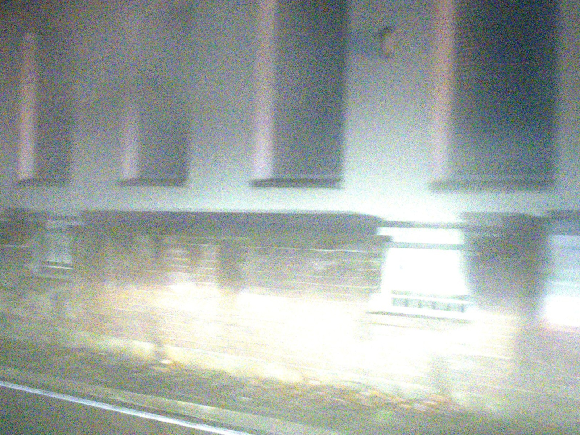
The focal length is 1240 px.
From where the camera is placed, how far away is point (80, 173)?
1450cm

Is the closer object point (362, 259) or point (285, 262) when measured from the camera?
point (362, 259)

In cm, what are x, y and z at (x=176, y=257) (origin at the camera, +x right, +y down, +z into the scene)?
(-99, 35, 1090)

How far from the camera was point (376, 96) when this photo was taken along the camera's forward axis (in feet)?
35.2

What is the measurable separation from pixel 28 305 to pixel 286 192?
313 centimetres

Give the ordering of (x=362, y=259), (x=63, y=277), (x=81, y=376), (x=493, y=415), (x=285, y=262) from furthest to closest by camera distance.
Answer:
1. (x=63, y=277)
2. (x=81, y=376)
3. (x=285, y=262)
4. (x=362, y=259)
5. (x=493, y=415)

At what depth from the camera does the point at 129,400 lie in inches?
387

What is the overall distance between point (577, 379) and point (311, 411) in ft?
6.53

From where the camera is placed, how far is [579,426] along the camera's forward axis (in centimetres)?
758

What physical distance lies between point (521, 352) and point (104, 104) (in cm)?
747

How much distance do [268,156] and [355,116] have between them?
117cm

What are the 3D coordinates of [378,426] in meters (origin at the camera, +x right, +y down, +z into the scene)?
(0.59, 1.38, 8.23)

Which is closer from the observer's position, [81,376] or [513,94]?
[513,94]

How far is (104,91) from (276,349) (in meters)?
5.36

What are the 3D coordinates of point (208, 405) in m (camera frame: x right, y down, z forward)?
(-0.59, 1.37, 9.07)

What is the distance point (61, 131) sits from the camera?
15.4 m

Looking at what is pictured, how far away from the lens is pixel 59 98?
15212 millimetres

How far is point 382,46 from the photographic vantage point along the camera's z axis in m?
10.7

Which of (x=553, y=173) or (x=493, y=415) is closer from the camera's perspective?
(x=493, y=415)

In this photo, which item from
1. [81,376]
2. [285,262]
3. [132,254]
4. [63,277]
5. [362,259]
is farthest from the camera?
[63,277]

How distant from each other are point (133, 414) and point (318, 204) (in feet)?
9.51

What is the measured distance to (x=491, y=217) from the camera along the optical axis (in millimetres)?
9747

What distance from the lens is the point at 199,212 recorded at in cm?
1269
